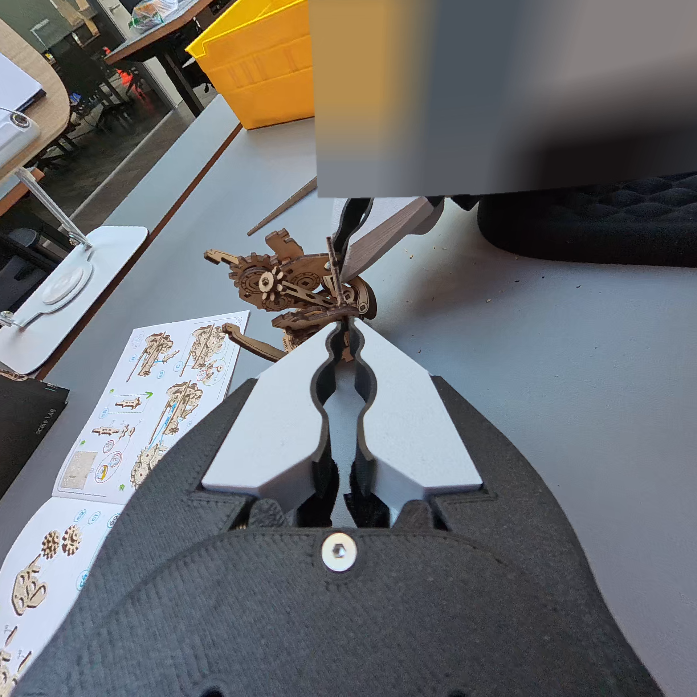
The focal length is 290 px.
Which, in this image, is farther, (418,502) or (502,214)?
(502,214)

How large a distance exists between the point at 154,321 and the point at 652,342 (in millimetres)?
375

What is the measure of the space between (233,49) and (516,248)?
1.345 ft

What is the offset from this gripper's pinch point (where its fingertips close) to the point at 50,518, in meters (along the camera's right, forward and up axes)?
(-0.212, 0.056, -0.136)

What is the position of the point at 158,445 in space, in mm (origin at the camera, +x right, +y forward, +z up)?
(-138, 211, -70)

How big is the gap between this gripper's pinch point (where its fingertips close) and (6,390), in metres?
0.30

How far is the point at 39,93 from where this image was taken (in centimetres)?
28.2

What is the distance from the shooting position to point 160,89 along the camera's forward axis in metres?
3.59

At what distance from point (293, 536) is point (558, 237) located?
203 mm

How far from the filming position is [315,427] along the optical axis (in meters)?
0.08

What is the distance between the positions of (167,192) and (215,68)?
173 mm

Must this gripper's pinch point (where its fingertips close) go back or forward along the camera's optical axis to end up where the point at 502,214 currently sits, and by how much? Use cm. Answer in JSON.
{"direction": "forward", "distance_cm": 3.7}

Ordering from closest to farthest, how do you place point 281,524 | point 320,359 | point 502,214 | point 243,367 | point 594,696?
1. point 594,696
2. point 281,524
3. point 320,359
4. point 502,214
5. point 243,367

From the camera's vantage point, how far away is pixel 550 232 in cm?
17.2

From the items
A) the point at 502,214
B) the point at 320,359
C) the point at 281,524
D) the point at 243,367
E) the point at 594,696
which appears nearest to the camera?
the point at 594,696

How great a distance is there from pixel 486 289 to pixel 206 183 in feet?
1.35

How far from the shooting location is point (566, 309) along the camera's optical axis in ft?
0.54

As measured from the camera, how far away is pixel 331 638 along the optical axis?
0.135 feet

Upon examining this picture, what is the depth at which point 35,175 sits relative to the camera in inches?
45.46

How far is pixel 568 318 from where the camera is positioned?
0.16 metres

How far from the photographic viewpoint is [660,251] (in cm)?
15.2

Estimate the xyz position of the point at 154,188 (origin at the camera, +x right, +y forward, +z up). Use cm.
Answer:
(-31.2, 47.0, 25.7)

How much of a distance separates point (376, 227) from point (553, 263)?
11.7 cm

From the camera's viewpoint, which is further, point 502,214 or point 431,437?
point 502,214

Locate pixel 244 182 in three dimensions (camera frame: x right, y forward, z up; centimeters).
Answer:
(-13.2, 37.1, 21.1)

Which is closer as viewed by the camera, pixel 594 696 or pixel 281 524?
pixel 594 696

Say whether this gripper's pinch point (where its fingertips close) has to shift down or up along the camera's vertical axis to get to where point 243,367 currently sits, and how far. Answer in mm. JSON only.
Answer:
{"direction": "down", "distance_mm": 29}
